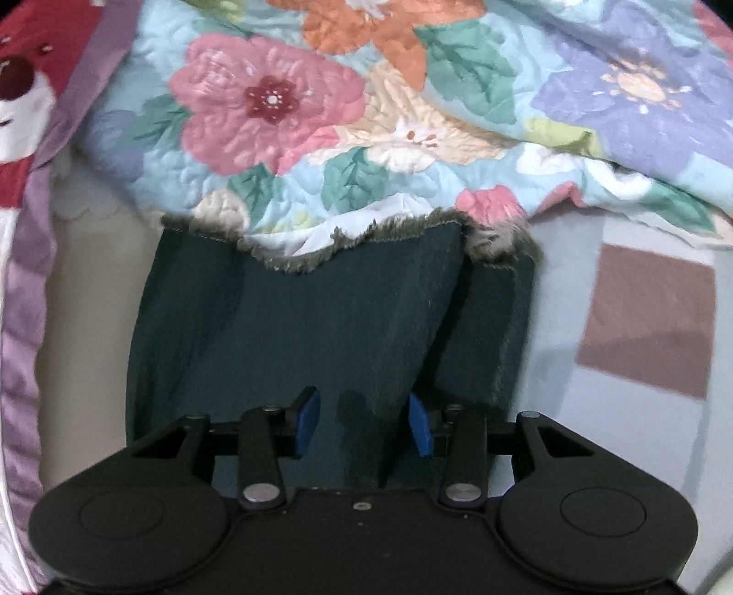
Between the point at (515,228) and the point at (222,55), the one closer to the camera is the point at (515,228).
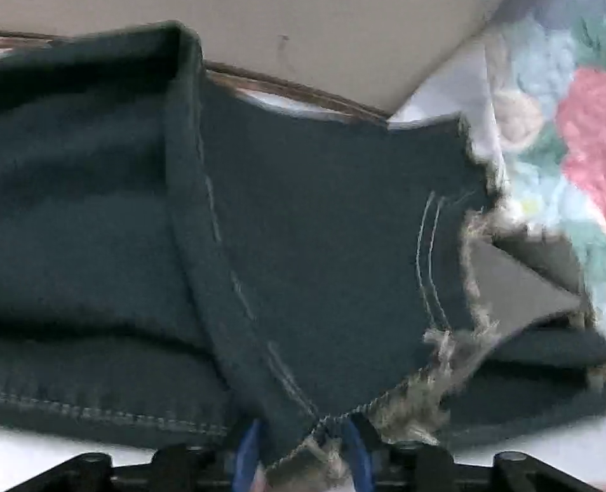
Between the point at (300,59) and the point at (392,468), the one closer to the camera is the point at (392,468).
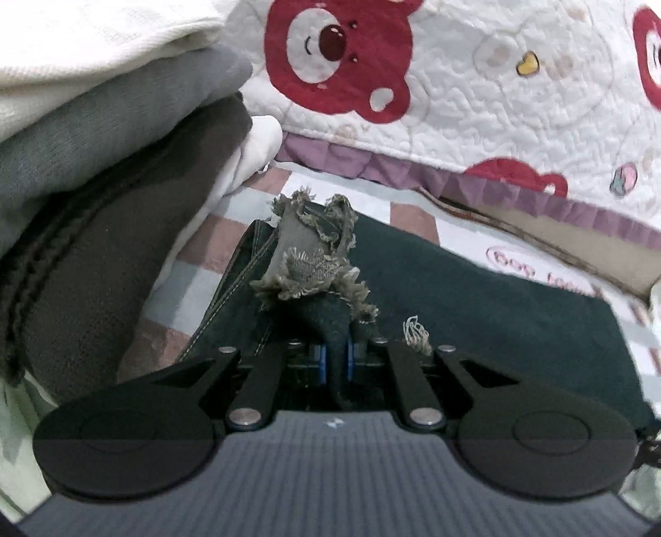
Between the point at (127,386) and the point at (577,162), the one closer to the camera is the point at (127,386).
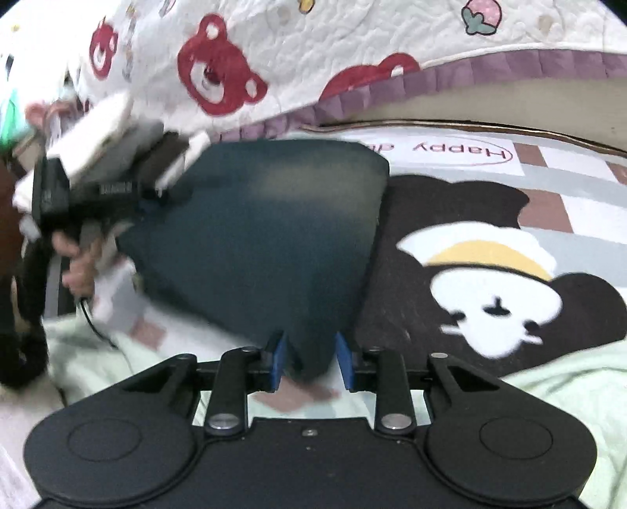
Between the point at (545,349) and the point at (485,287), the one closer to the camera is the point at (545,349).
